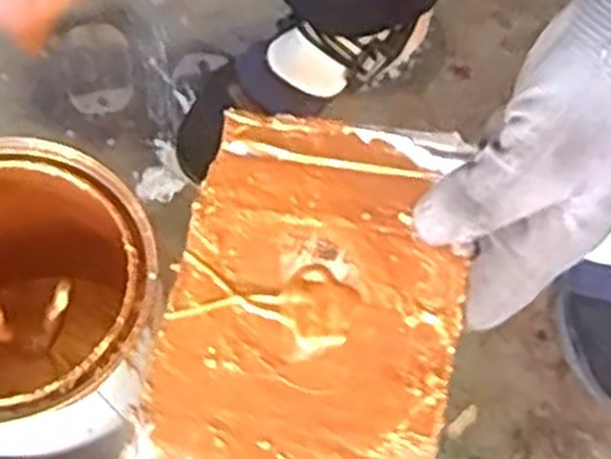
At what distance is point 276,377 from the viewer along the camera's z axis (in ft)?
1.056

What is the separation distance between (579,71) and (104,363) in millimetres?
271

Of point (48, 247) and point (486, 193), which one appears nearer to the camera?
point (486, 193)

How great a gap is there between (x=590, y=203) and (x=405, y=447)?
102 millimetres

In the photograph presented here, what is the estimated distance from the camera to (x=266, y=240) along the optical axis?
0.349m

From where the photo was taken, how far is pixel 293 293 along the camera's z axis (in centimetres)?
33.4

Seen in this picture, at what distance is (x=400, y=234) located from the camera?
344 mm

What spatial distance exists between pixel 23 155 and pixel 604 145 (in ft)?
1.082

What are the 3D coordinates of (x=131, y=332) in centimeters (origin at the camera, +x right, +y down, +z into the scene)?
(-8.9, 5.2, 45.5)

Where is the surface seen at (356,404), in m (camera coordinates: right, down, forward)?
(0.018, 0.062, 0.314)

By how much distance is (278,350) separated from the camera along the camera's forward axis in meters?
0.327

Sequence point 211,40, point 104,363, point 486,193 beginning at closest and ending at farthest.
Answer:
point 486,193 → point 104,363 → point 211,40

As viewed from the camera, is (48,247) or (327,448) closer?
(327,448)

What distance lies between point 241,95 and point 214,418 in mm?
458

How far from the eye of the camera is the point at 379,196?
0.354 m

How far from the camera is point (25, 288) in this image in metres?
0.586

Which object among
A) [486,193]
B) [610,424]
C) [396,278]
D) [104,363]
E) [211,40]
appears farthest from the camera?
[211,40]

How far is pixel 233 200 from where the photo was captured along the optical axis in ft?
1.174

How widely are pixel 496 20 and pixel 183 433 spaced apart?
64.9 centimetres

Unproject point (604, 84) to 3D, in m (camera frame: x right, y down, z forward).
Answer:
(0.092, -0.044, 0.285)

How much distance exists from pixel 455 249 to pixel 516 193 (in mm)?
44

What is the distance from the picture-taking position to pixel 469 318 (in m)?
0.327

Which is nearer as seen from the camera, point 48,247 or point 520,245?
point 520,245
